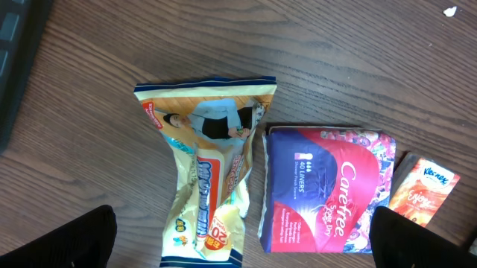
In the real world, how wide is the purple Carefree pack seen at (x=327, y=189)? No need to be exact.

119mm

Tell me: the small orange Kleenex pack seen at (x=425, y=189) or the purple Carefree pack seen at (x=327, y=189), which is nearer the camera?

The purple Carefree pack

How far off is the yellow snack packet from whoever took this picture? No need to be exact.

209mm

